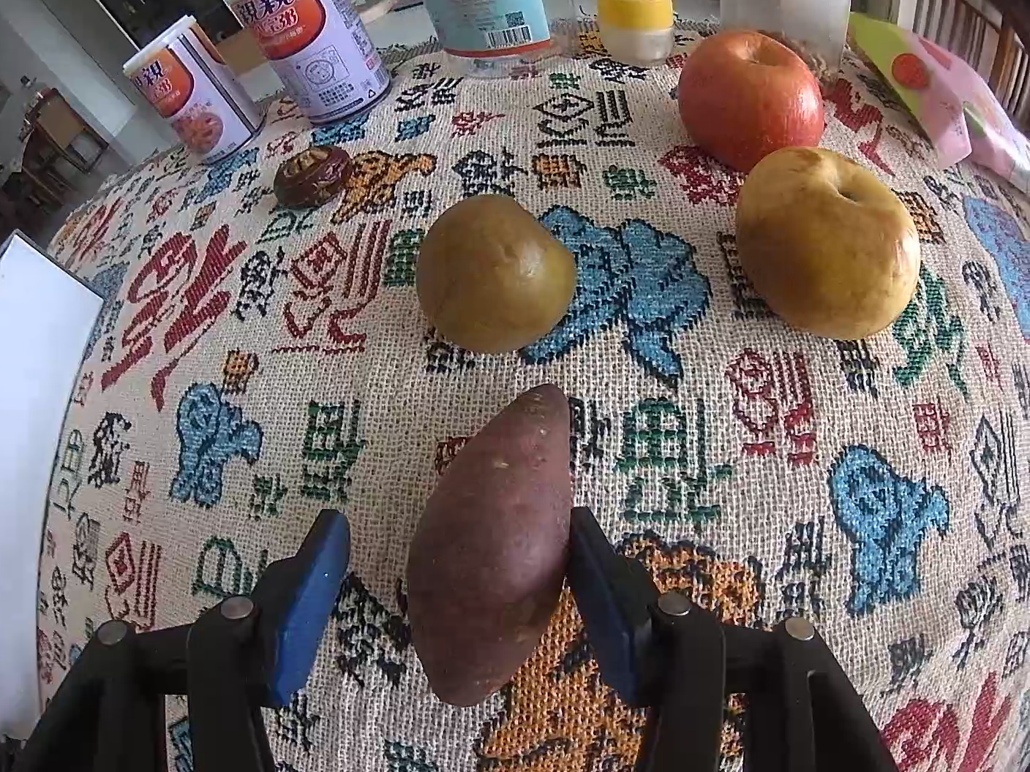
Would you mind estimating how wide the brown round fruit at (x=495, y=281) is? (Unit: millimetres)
46 mm
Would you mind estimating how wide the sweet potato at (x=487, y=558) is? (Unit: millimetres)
35 mm
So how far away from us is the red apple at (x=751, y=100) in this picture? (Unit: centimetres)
11.0 cm
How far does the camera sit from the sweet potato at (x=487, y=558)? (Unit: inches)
3.5 in
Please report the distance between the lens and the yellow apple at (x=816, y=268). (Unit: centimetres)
8.8 cm
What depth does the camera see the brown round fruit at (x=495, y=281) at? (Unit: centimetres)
11.6 cm
